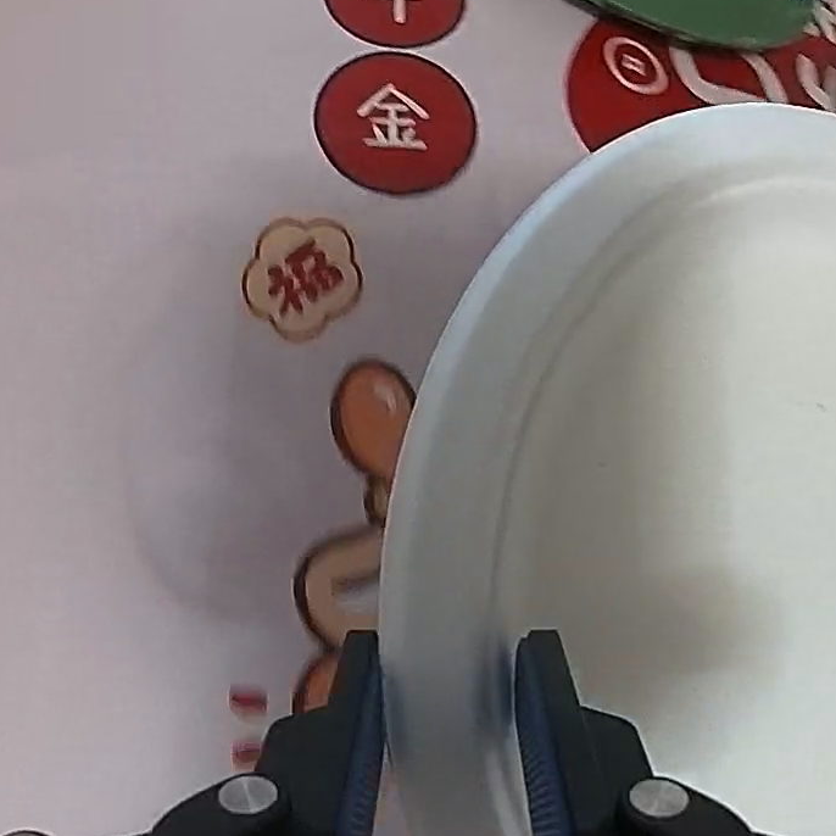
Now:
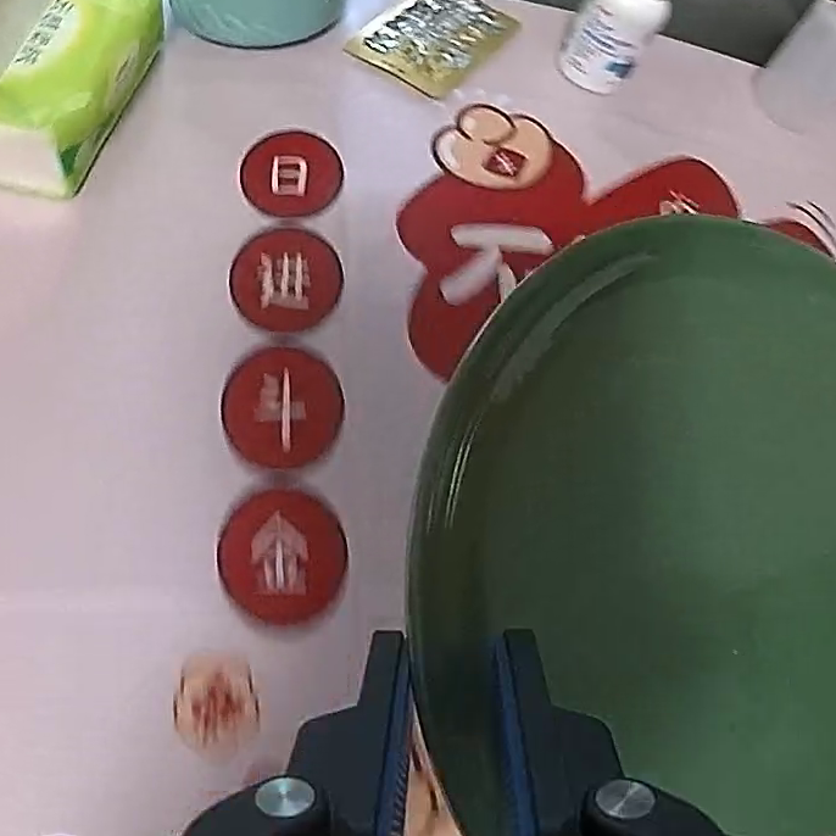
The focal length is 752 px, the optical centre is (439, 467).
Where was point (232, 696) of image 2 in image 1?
[326, 271]
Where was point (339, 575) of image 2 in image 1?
[467, 147]
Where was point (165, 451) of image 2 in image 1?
[255, 25]
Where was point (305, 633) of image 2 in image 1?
[425, 203]
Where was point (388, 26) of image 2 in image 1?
out of view
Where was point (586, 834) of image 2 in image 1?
on the gripper
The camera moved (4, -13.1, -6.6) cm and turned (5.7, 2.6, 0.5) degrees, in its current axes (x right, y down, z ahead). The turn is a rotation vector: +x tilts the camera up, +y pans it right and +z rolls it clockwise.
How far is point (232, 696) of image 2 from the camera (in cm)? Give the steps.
In image 1: (326, 271)
Lens distortion: too large to triangulate
Depth by eye ≈ 29.0 cm
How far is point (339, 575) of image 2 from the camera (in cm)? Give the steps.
In image 1: (467, 147)
Lens distortion: too large to triangulate
Depth by eye ≈ 31.6 cm
